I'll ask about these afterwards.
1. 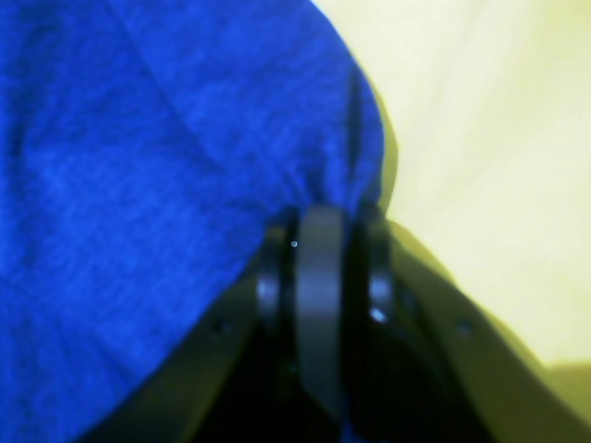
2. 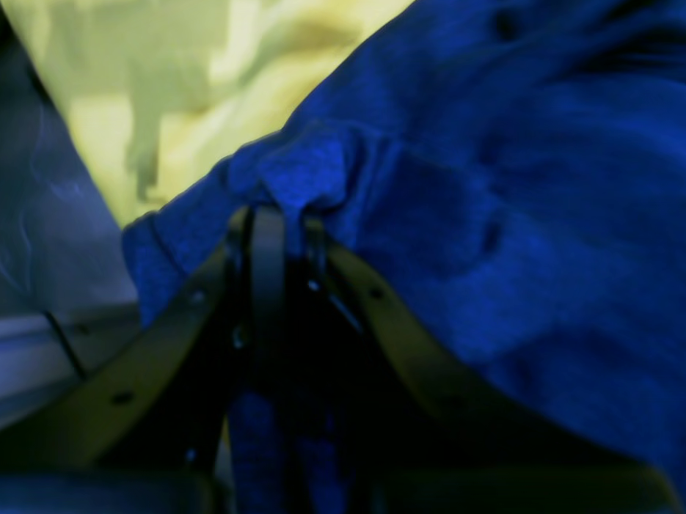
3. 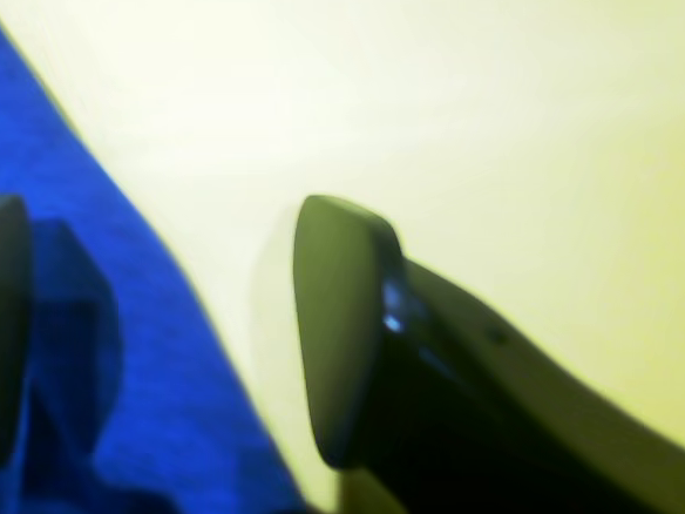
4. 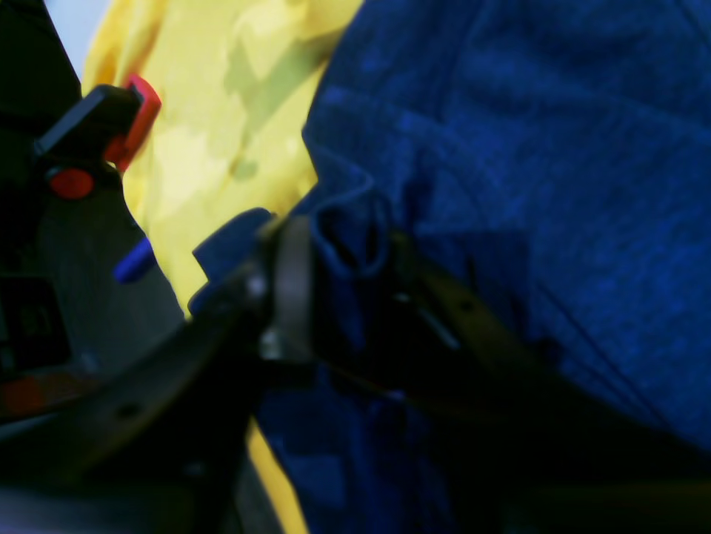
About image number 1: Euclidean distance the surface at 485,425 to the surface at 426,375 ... 1.9 centimeters
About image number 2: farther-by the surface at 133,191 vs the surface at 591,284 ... 7.7 centimeters
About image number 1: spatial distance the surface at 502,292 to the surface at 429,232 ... 2.2 centimeters
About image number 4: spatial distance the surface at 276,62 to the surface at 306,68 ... 1.5 centimeters
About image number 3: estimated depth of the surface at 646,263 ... 11.8 centimeters
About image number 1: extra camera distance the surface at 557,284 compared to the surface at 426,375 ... 3.1 centimeters
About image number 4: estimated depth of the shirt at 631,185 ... 10.3 centimeters
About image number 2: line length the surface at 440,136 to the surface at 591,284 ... 6.2 centimeters
